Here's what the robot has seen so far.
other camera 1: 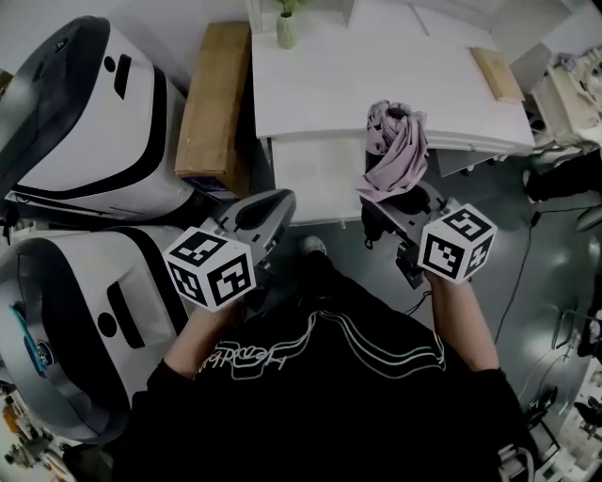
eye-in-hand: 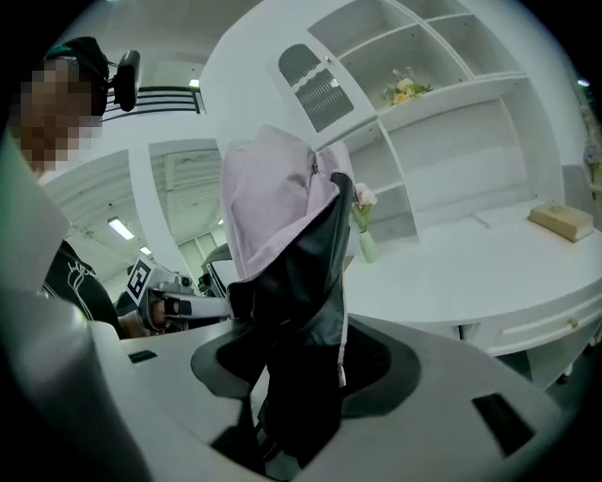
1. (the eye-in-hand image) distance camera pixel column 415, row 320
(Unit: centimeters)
23.5 cm
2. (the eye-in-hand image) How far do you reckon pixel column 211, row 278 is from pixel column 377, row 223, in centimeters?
106.6 cm
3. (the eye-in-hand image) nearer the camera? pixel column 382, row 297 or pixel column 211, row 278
pixel column 382, row 297
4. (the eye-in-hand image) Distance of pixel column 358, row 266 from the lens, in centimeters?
57.3 cm
